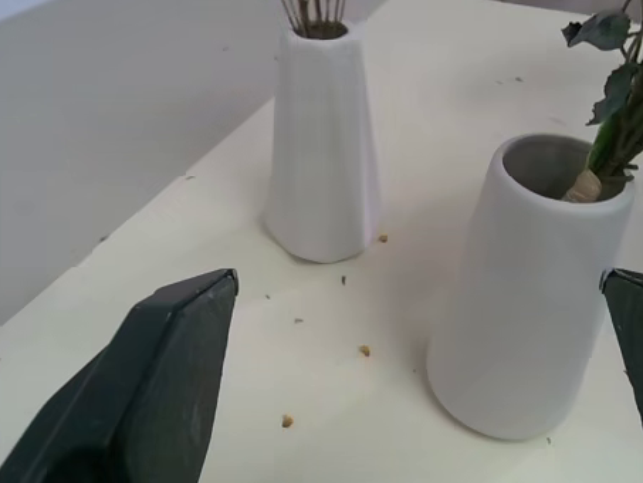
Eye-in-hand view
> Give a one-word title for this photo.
Vases
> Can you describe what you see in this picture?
Two white vases holding plant stems stand on a pale surface scattered with small crumbs and bits, with dark gripper fingers at the left and right edges.
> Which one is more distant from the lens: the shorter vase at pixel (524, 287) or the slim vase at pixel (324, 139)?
slim vase
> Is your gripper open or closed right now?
It's open
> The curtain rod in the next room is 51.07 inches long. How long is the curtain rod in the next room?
51.07 inches
